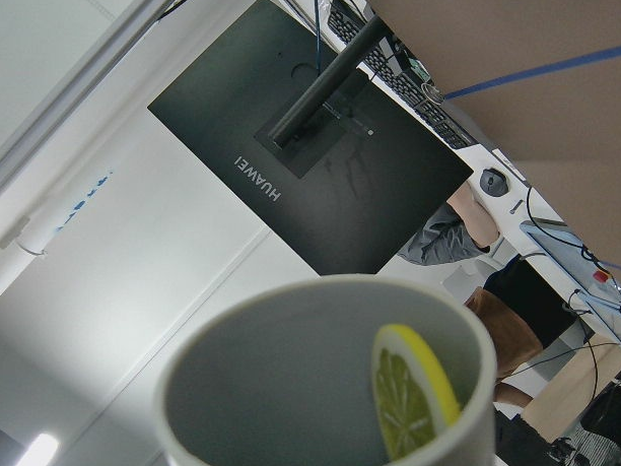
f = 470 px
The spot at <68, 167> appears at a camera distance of 2114mm.
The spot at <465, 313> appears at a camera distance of 138mm.
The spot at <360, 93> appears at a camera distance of 838mm.
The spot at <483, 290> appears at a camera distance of 2060mm.
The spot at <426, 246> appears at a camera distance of 1668mm.
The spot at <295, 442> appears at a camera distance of 167mm.
